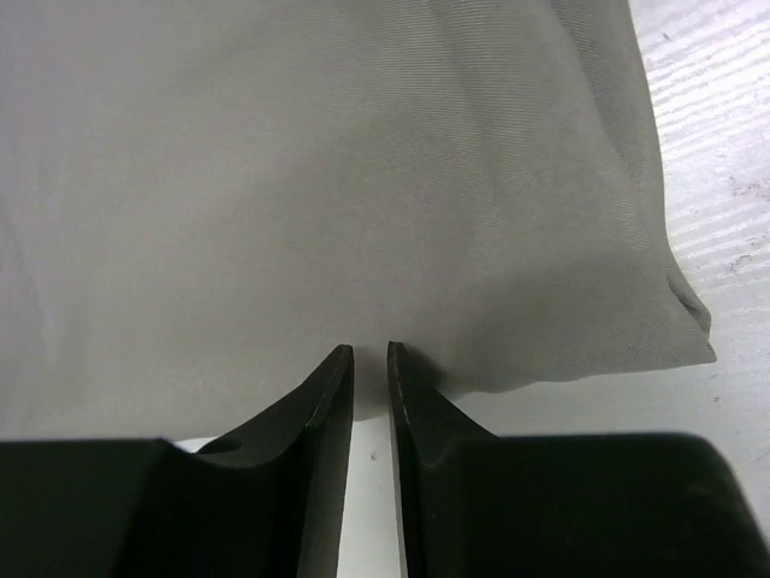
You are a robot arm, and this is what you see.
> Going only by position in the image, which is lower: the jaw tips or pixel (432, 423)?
pixel (432, 423)
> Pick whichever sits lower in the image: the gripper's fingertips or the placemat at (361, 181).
the gripper's fingertips
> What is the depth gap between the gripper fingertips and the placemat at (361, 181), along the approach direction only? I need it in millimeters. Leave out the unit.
44
